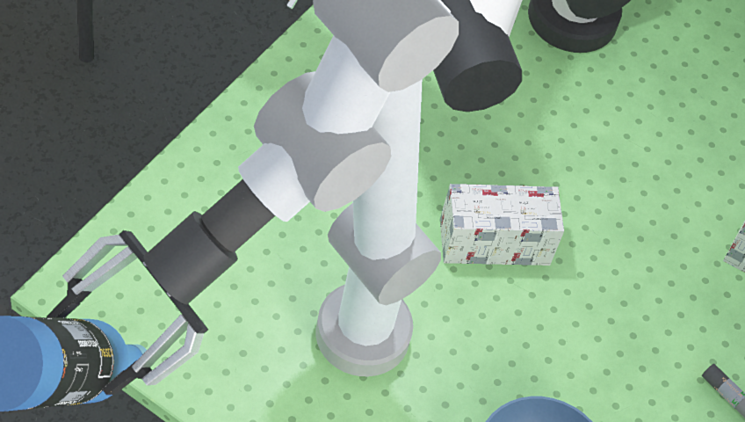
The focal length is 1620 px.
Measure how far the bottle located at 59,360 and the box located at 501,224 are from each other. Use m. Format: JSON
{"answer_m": 0.70}
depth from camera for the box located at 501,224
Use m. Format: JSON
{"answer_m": 1.87}
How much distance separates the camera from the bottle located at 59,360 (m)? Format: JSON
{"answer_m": 1.32}
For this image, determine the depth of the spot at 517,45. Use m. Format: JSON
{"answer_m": 2.13}
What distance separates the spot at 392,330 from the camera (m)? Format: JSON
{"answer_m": 1.83}
